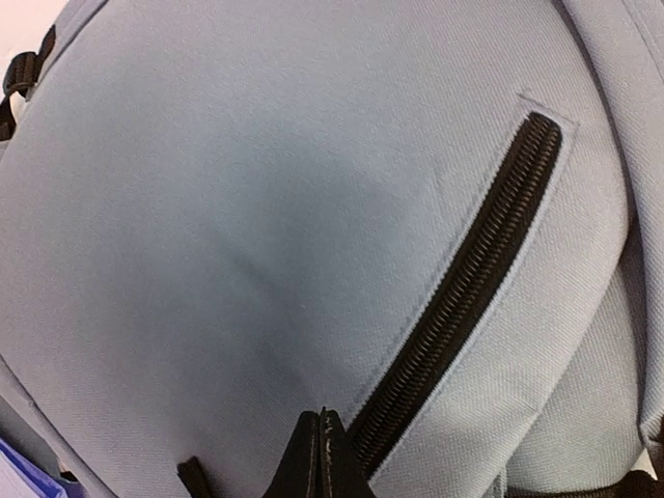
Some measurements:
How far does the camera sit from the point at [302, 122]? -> About 3.9 inches.
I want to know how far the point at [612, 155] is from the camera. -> About 2.7 inches.
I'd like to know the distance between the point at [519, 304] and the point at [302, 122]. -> About 3.0 inches.
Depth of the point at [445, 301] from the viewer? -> About 3.2 inches.
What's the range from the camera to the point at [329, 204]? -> About 3.7 inches.
